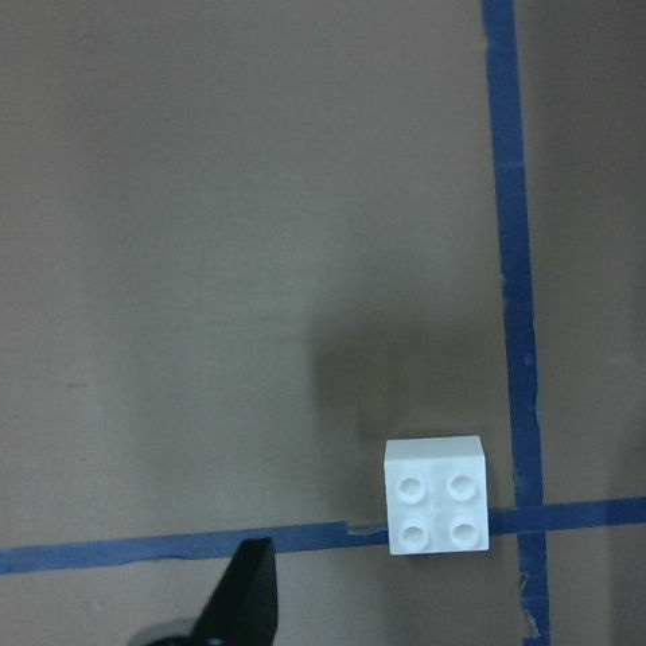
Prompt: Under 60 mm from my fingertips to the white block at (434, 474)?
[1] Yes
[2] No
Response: [1]

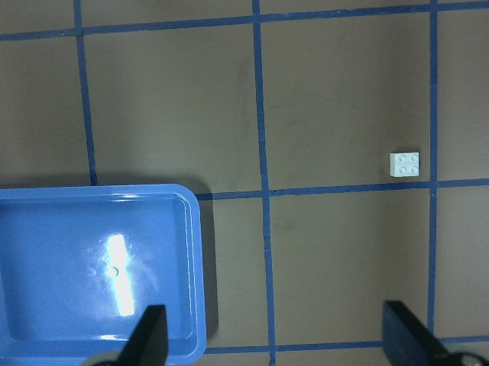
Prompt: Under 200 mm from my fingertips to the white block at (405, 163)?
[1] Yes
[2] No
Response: [2]

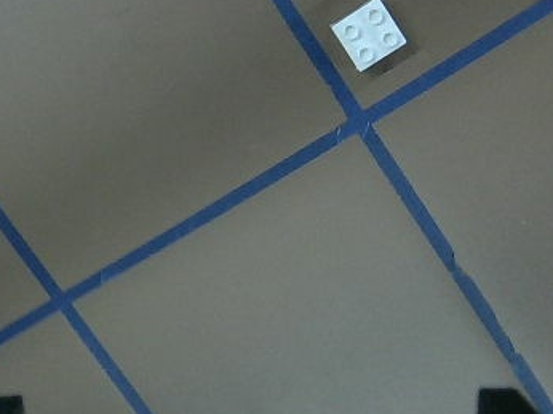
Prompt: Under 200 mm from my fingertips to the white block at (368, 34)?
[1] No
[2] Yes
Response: [1]

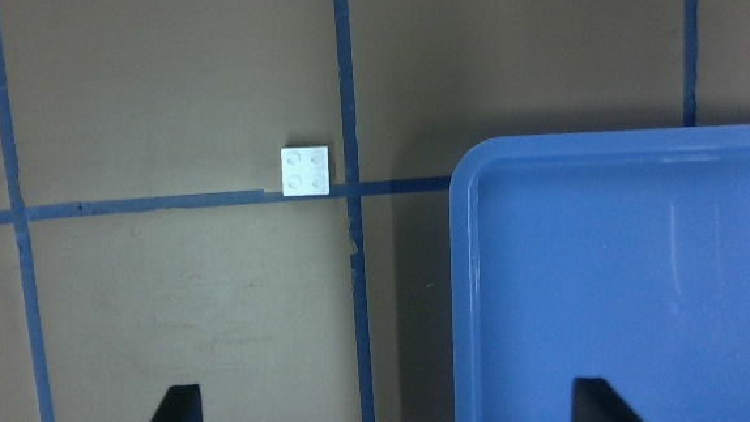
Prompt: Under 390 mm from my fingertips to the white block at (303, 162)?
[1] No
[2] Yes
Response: [2]

